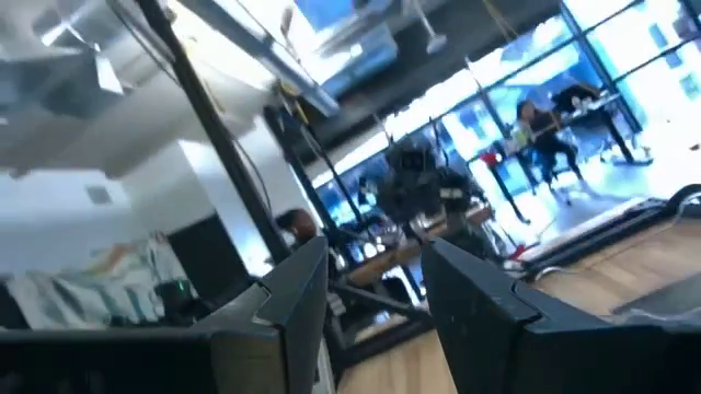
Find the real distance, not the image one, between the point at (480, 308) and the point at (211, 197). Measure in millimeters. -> 3504 millimeters.
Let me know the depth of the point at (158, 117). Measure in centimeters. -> 307.0 centimeters.
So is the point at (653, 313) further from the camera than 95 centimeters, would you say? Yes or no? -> No.
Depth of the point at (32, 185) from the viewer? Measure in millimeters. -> 2522 millimeters.
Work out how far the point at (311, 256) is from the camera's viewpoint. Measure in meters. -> 0.090 meters.
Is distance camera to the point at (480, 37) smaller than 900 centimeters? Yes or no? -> Yes.
